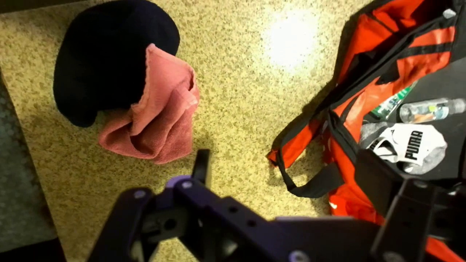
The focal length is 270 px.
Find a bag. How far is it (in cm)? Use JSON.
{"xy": [408, 40], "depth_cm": 36.7}
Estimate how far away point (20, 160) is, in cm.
63.9
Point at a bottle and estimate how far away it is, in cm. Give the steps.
Location: (424, 111)
Edge pixels: (431, 100), (434, 119)
Span in the image = sqrt((434 - 431)**2 + (119 - 100)**2) = 19 px
Real span ~ 3.4 cm
Distance = focal length * real span / span in the image = 270 * 3.4 / 19 = 48.3 cm
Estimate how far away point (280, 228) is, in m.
0.082
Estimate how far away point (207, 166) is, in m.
0.135
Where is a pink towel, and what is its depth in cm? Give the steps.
Location: (146, 133)
Edge pixels: (137, 157), (188, 64)
Span in the image = sqrt((188 - 137)**2 + (157 - 64)**2) = 106 px
Real span ~ 16.4 cm
Distance = focal length * real span / span in the image = 270 * 16.4 / 106 = 41.8 cm
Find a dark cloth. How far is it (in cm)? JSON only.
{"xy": [99, 76], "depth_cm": 36.7}
